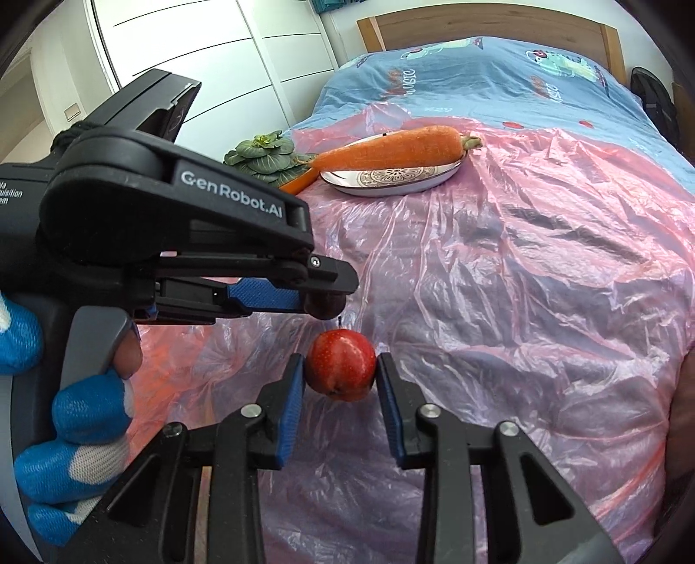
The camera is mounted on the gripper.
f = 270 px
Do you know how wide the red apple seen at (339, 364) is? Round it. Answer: Somewhere near 3 cm.
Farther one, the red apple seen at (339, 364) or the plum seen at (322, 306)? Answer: The plum, by depth.
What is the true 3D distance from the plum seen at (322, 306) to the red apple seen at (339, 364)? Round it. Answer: About 5 cm.
